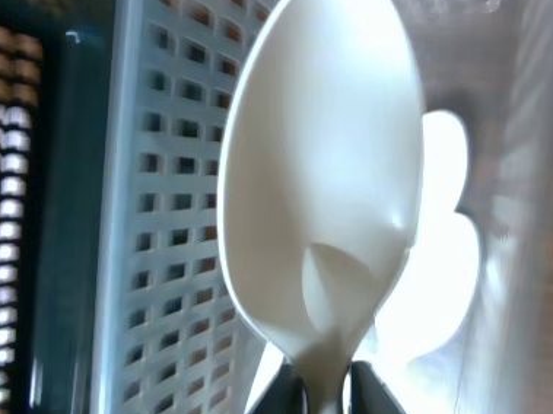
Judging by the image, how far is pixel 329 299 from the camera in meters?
0.089

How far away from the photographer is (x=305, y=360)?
0.089 meters

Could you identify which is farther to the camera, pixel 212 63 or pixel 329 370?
pixel 212 63

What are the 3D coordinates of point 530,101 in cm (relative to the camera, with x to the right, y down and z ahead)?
(9.7, -4.0, 17.4)

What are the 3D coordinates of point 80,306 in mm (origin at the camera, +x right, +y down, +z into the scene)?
(-106, 55, 267)

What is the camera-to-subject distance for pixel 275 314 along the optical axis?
9.0cm

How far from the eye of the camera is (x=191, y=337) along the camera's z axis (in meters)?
0.193

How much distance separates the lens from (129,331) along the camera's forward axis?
16.6cm

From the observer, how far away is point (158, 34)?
0.169 meters

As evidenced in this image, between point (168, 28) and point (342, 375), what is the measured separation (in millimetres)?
136

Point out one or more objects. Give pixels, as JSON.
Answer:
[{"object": "white spoon", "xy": [323, 185]}]

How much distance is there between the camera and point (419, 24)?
0.191m

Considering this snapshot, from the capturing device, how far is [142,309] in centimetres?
17.0

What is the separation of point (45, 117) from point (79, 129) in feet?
0.054

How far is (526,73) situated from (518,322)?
0.319 feet

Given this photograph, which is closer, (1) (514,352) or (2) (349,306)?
(2) (349,306)

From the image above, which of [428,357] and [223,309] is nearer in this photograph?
[428,357]

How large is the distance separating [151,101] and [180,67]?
0.019 metres
